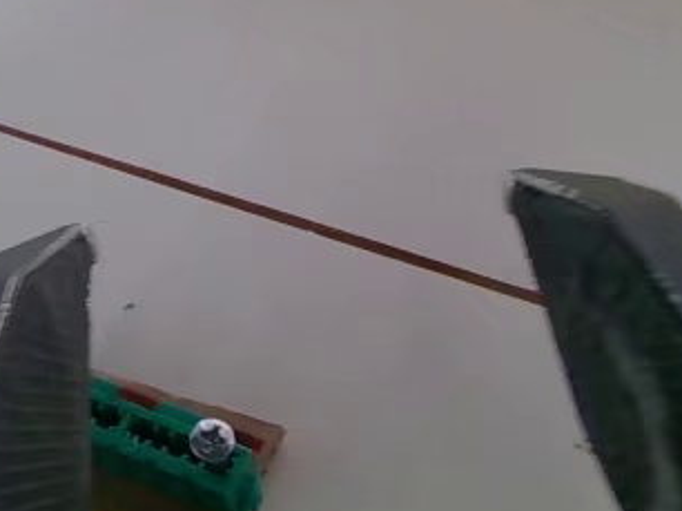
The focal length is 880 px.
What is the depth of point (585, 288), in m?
0.08
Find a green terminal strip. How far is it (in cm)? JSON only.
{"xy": [139, 442], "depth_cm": 14.7}
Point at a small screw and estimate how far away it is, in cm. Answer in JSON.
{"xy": [212, 438], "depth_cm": 14.3}
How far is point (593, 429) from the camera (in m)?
0.08
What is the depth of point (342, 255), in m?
0.18
